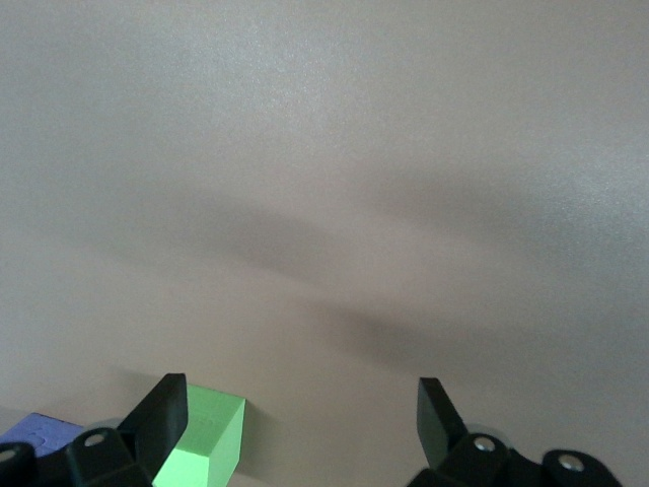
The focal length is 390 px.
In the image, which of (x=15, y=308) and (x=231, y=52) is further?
(x=15, y=308)

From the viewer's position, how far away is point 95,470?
0.090 metres

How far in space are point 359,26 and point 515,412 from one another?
25.9 centimetres

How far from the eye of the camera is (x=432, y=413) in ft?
0.422

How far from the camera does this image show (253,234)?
0.845ft

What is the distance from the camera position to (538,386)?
0.252m

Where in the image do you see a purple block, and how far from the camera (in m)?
(42, 431), 0.323 m

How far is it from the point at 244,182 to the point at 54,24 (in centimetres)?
15.2

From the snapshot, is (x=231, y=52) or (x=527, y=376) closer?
(x=231, y=52)

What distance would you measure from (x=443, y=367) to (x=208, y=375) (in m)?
0.171

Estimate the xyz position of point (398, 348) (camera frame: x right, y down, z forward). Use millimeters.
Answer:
(47, 67, 262)

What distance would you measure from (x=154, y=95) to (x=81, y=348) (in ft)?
0.671

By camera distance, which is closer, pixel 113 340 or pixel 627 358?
pixel 627 358

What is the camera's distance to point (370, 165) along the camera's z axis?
234 millimetres

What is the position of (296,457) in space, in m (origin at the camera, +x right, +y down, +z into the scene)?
(-0.024, 0.161, 0.300)

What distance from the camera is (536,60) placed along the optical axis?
0.674 ft

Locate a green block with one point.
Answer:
[209,441]

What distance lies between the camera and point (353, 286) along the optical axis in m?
0.255

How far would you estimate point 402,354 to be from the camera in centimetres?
26.2
